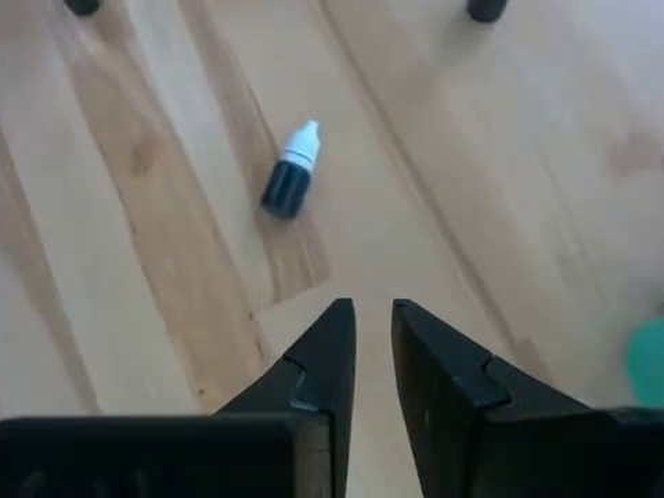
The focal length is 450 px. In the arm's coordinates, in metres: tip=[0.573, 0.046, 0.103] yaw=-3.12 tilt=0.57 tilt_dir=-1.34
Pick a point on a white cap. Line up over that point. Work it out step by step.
White cap: at (302, 150)
Going straight down, the gripper lands at: (390, 330)
Gap right in the image ≈ -0.040 m
Gap up in the image ≈ 0.083 m
Image right, in the arm's axes = (cos(yaw), sin(yaw)) = (cos(-3.12), sin(-3.12)) = (-1.000, -0.022)
Image up, in the arm's axes = (-sin(yaw), cos(yaw)) = (0.022, -1.000)
Move = gap right × image right + gap up × image up = -0.040 × (-1.000, -0.022) + 0.083 × (0.022, -1.000) = (0.042, -0.082) m
Target = tip + move = (0.573, 0.046) + (0.042, -0.082) = (0.615, -0.036) m
Distance to move = √(0.042² + (-0.082)²) = 0.092 m
Lined up before moving (within 0.02 m)? 0.092 ≥ 0.02, so no
